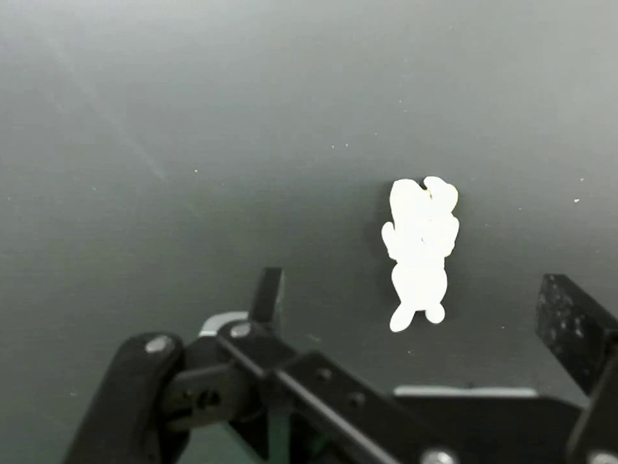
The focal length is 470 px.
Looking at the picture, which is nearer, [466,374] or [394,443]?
[394,443]

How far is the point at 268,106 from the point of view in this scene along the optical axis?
294mm

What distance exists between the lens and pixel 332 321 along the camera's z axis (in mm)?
334

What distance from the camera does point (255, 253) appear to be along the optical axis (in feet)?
1.07

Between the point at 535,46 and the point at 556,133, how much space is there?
0.170 ft

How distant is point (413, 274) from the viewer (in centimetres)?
29.4

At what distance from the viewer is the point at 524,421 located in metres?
0.09

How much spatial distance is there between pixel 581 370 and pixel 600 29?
217 millimetres

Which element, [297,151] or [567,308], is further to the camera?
[297,151]

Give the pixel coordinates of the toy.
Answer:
(420,247)

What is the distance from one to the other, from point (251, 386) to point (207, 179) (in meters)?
0.22

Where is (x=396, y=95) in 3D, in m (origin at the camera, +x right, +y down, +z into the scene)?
(0.053, -0.082, 0.283)

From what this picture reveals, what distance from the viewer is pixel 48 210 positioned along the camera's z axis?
33.3 centimetres

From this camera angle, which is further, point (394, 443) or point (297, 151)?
point (297, 151)

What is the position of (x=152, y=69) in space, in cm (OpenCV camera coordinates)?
(-9.6, -10.0, 29.5)

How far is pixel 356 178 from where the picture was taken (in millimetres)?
301

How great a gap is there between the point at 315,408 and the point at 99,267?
0.985 feet

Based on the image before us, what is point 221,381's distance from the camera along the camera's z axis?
0.11 m
